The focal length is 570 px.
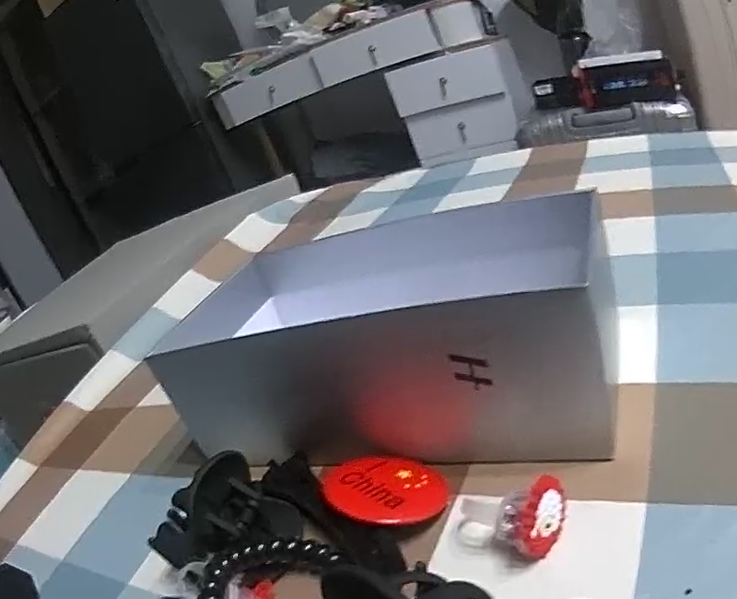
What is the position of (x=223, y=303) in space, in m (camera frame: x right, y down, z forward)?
(-0.072, 0.000, 0.279)

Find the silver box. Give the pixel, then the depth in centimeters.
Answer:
(421,380), 18.4 centimeters

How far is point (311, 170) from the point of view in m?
2.11

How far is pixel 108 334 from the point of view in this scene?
0.47 m

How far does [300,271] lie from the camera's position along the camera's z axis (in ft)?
0.98

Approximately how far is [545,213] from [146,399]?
0.907 feet

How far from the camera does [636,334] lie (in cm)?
23.0

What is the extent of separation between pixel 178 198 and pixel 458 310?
7.081 ft

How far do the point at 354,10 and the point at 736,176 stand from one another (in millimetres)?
1617

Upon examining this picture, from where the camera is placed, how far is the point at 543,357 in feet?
0.53

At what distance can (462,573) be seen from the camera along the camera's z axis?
0.493 ft

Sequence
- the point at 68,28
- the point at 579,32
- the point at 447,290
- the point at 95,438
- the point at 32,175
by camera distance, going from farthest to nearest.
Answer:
the point at 32,175, the point at 68,28, the point at 579,32, the point at 95,438, the point at 447,290

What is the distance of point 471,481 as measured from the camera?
0.607ft

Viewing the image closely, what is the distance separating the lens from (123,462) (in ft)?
0.97

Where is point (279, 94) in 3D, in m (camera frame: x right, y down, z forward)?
(-0.288, -0.696, 1.798)

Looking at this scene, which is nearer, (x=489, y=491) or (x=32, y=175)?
(x=489, y=491)

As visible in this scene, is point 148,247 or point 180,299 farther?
point 148,247

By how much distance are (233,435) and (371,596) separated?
0.14 metres
